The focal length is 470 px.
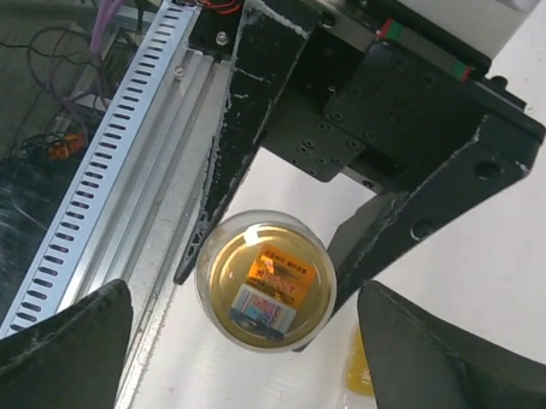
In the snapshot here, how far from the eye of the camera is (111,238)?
40.8 centimetres

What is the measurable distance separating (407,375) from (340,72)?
4.26 inches

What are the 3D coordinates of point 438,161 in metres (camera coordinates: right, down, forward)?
(0.053, -0.014, 0.155)

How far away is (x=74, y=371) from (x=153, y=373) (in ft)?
0.95

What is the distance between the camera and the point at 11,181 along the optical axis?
425mm

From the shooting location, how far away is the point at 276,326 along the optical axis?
0.14m

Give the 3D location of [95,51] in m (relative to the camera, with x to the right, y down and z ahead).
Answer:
(-0.180, -0.156, 0.477)

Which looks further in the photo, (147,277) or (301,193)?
(301,193)

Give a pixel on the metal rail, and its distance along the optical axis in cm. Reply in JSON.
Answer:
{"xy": [117, 149], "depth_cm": 44.4}

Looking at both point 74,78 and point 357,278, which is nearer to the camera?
point 357,278

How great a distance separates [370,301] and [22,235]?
368 millimetres

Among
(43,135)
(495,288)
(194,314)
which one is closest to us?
(194,314)

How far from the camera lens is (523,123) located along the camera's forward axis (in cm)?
14.6

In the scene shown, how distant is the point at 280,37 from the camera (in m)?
0.14

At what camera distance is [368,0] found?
147mm

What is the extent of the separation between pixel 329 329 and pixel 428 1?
294 millimetres

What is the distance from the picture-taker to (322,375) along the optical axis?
1.218ft

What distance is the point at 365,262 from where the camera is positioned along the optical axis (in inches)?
7.06
